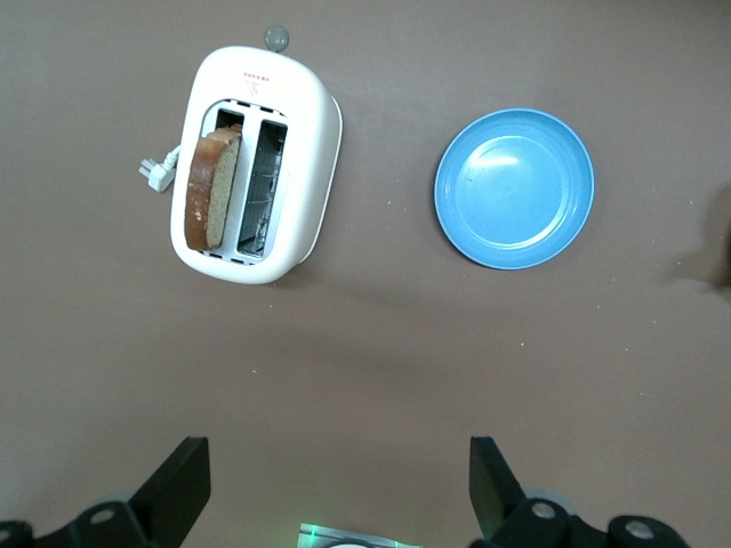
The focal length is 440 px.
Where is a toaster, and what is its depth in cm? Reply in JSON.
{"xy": [249, 90], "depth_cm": 40.0}
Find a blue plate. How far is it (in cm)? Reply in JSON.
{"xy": [514, 188], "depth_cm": 56.7}
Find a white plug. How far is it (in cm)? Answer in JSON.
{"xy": [161, 174], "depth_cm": 54.9}
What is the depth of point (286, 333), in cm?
62.0
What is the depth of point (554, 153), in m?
0.553
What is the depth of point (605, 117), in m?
0.555
